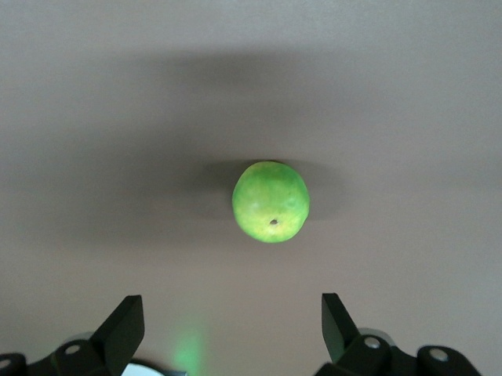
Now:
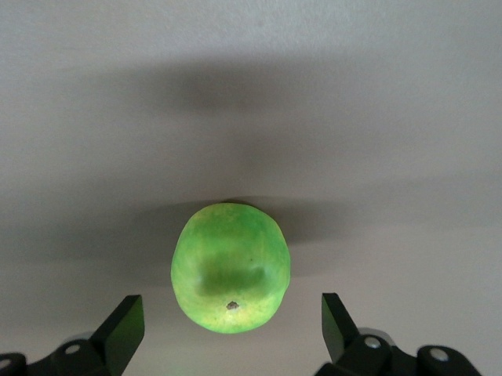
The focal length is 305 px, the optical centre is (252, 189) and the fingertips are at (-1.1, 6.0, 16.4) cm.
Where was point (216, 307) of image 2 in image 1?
[264, 221]
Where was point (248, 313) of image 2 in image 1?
[282, 228]
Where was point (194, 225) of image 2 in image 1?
[252, 172]
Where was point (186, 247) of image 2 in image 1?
[248, 183]
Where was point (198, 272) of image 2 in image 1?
[256, 198]
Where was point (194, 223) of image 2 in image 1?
[252, 171]
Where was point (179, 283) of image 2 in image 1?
[242, 205]
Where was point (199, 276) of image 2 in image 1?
[257, 201]
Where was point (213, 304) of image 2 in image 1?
[263, 219]
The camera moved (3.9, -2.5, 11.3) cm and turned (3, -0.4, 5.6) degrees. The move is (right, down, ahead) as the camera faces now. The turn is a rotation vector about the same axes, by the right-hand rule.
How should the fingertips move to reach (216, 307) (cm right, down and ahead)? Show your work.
In image 1: (264, 221)
Lens distortion: small
Without the rotation = (264, 221) rotated by (-3, 0.4, -5.6) degrees = (270, 236)
Shift in y = 236 − 307 = -71 px
Pixels from centre = 236 − 189 = 47 px
Depth = (focal length × move down − pixels from centre × move ahead) / shift = (305 × (-2.5) − 47 × 11.3) / (-71) = (-762.5 − 531.1) / (-71) = -1293.6 / (-71) = 18.2 cm
Right of the camera = (x − centre x) × depth / focal length = (216 − 252) × 18.2 / 305 = -2.1 cm
Down from the camera = (y − centre y) × depth / focal length = (307 − 189) × 18.2 / 305 = 7.0 cm
From the fingertips = (right, down, depth) − fingertips = (-2.1, 7.0, 18.2) − (-1.1, 6.0, 16.4) = (-1.0, 1.0, 1.8) cm
Between the fingers? no
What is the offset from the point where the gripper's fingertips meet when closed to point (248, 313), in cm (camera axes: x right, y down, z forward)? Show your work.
In image 1: (282, 228)
Lens distortion: small
Without the rotation = (282, 228) rotated by (-3, 0.4, -5.6) degrees = (289, 241)
Shift in y = 241 − 313 = -72 px
Pixels from centre = 241 − 189 = 52 px
Depth = (focal length × move down − pixels from centre × move ahead) / shift = (305 × (-2.5) − 52 × 11.3) / (-72) = (-762.5 − 587.6) / (-72) = -1350.1 / (-72) = 18.8 cm
Right of the camera = (x − centre x) × depth / focal length = (248 − 252) × 18.8 / 305 = -0.2 cm
Down from the camera = (y − centre y) × depth / focal length = (313 − 189) × 18.8 / 305 = 7.6 cm
From the fingertips = (right, down, depth) − fingertips = (-0.2, 7.6, 18.8) − (-1.1, 6.0, 16.4) = (0.9, 1.6, 2.4) cm
Between the fingers? no
